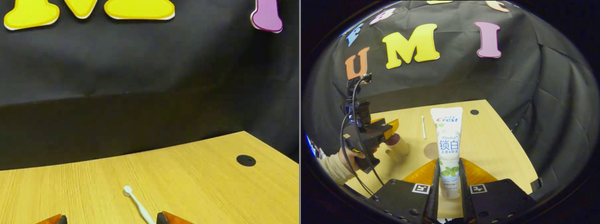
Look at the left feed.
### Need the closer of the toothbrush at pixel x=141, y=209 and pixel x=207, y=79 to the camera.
the toothbrush at pixel x=141, y=209

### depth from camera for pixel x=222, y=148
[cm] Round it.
50 centimetres

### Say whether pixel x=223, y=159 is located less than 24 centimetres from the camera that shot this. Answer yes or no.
no

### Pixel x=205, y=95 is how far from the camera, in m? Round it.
0.49 metres

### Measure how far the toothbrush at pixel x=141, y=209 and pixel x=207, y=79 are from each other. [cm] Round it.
34 centimetres

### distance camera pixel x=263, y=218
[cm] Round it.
27 centimetres

